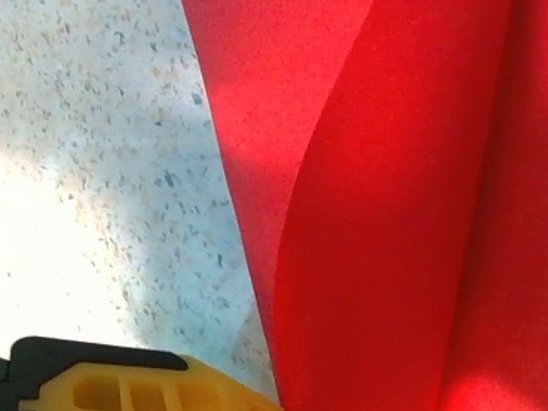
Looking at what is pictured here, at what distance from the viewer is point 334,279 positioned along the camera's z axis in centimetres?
10.1

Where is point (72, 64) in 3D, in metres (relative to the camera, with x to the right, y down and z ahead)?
(-0.068, -0.047, 0.201)

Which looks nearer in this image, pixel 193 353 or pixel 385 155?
pixel 385 155

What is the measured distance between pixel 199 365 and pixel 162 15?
9.2cm

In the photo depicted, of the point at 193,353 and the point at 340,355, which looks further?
the point at 193,353

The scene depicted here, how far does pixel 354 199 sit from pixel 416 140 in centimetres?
1.4

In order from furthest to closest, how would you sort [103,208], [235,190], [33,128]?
[33,128] → [103,208] → [235,190]

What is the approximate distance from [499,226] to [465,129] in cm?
1.7

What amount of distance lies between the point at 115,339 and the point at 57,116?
0.275 feet

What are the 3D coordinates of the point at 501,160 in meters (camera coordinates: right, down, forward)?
(0.036, -0.007, 0.093)

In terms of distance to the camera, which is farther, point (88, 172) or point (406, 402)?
point (88, 172)

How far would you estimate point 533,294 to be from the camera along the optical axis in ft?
0.298

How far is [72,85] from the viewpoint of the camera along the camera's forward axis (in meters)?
0.204

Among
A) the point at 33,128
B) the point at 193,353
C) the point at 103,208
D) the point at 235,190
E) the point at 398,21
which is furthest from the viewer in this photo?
the point at 33,128

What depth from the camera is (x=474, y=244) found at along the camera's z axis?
98 millimetres

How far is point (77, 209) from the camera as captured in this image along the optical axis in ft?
0.703

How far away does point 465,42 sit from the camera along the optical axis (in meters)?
0.091

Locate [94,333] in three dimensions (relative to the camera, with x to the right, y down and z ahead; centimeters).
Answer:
(-6.9, 4.9, 22.0)

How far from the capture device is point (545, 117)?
86 mm

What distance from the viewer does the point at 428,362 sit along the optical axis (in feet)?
0.350

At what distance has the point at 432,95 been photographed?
0.307ft

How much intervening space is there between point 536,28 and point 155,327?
0.142 metres

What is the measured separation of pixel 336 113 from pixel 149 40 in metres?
0.087
